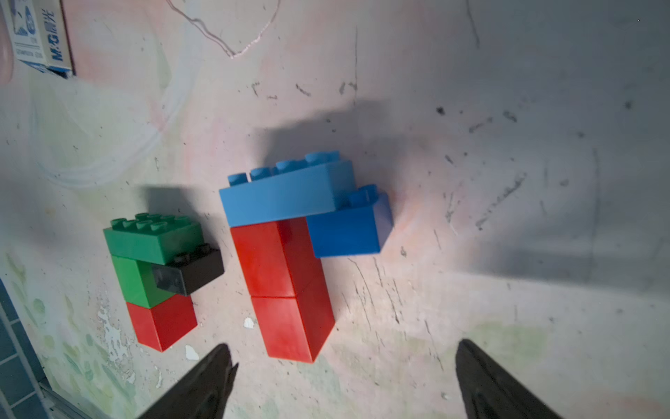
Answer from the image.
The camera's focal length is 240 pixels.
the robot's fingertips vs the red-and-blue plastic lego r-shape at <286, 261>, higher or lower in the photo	Lower
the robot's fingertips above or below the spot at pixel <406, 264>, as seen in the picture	Below
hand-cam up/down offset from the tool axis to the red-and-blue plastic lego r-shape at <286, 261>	1.5 cm up
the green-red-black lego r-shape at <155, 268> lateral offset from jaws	13.2 cm left
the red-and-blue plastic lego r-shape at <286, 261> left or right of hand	Left
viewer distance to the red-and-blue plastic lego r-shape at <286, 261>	12.0 cm
